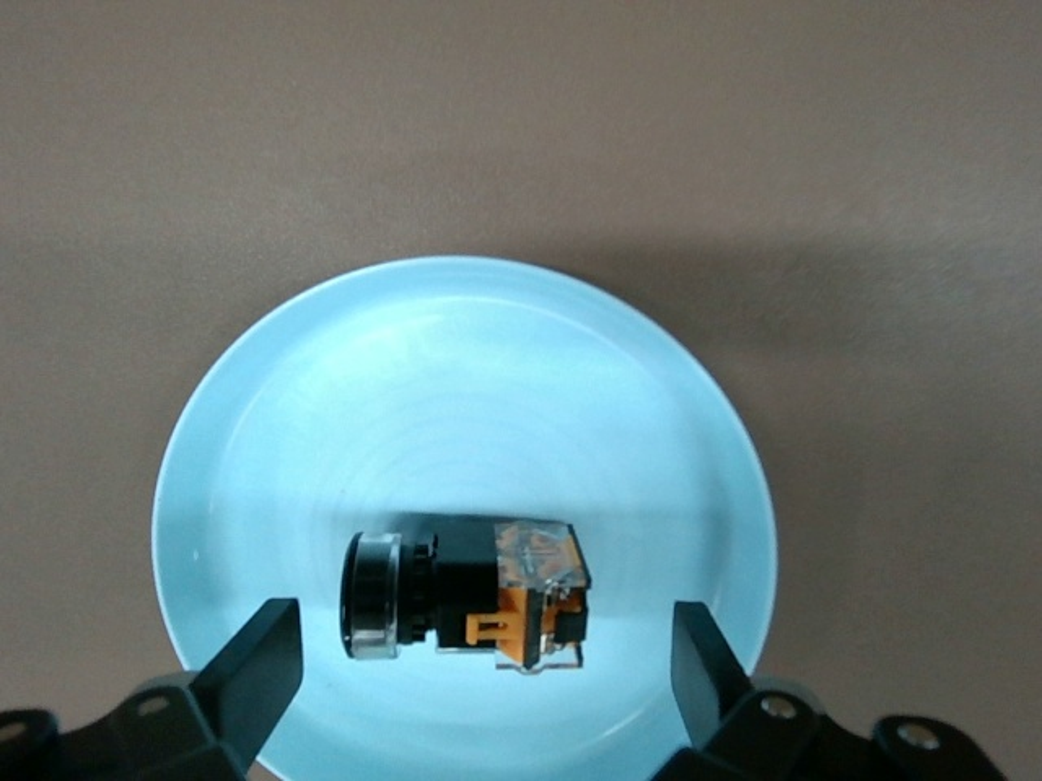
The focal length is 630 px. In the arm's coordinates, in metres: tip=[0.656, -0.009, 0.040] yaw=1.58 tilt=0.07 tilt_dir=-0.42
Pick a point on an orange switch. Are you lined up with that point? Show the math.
Orange switch: at (474, 591)
Going straight down, the gripper lands at: (488, 626)
Error right in the image ≈ -0.003 m
Error up in the image ≈ 0.010 m
Image right, in the arm's axes = (cos(yaw), sin(yaw)) = (cos(1.58), sin(1.58)) = (-0.009, 1.000)
Image up, in the arm's axes = (-sin(yaw), cos(yaw)) = (-1.000, -0.009)
Move = error right × image right + error up × image up = -0.003 × (-0.009, 1.000) + 0.010 × (-1.000, -0.009) = (-0.010, -0.003) m
Goal = tip + move = (0.656, -0.009) + (-0.010, -0.003) = (0.646, -0.012) m
Length of the move = √((-0.010)² + (-0.003)²) = 0.010 m
Lined up (within 0.02 m)? 0.010 < 0.02, so yes
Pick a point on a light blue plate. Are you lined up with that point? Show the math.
Light blue plate: at (458, 392)
Going straight down, the gripper lands at: (488, 626)
Error right in the image ≈ -0.009 m
Error up in the image ≈ 0.059 m
Image right, in the arm's axes = (cos(yaw), sin(yaw)) = (cos(1.58), sin(1.58)) = (-0.009, 1.000)
Image up, in the arm's axes = (-sin(yaw), cos(yaw)) = (-1.000, -0.009)
Move = error right × image right + error up × image up = -0.009 × (-0.009, 1.000) + 0.059 × (-1.000, -0.009) = (-0.059, -0.010) m
Goal = tip + move = (0.656, -0.009) + (-0.059, -0.010) = (0.597, -0.019) m
Length of the move = √((-0.059)² + (-0.010)²) = 0.060 m
Lined up (within 0.02 m)? 0.060 ≥ 0.02, so no
